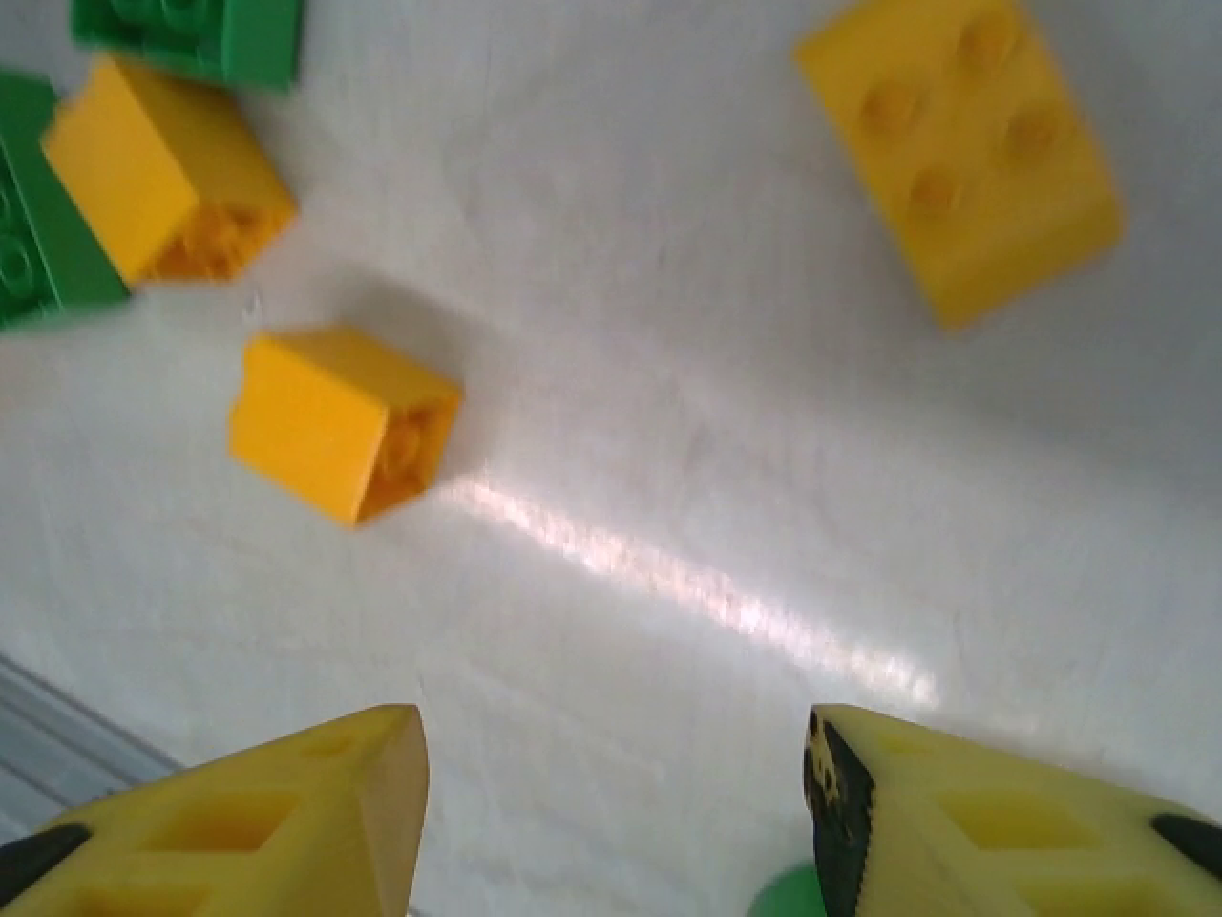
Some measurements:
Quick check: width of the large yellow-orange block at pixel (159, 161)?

Just about 0.044 meters.

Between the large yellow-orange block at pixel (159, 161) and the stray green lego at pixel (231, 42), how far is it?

That's roughly 0.030 meters.

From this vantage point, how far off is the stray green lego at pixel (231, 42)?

Depth: 0.161 meters.

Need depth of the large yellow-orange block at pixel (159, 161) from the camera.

0.164 meters from the camera.

